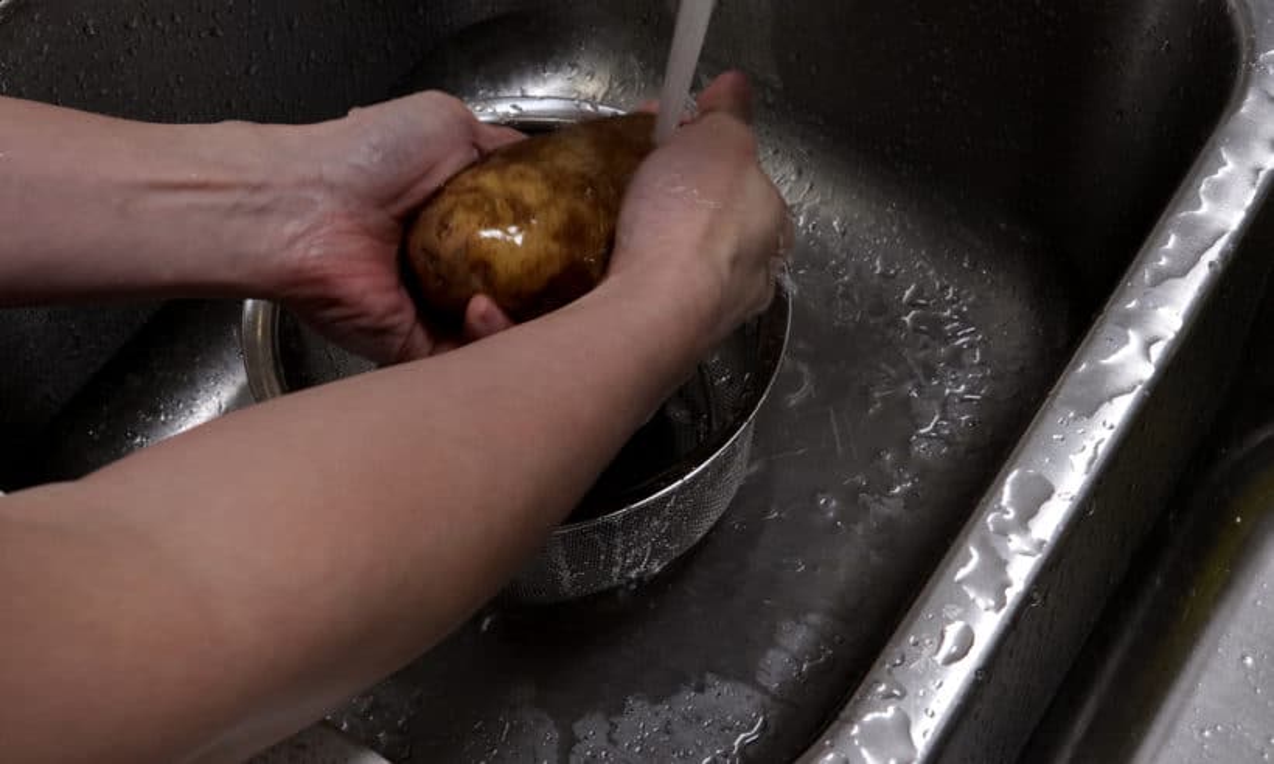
Question: The metal strainer at (639, 475) — depth?
(A) 17.9 cm
(B) 33.8 cm
(C) 63.8 cm
Answer: C

Question: Let's figure out how wide the metal strainer at (639, 475) is.
(A) 195.0 cm
(B) 18.9 cm
(C) 41.1 cm
(D) 89.5 cm
Answer: B

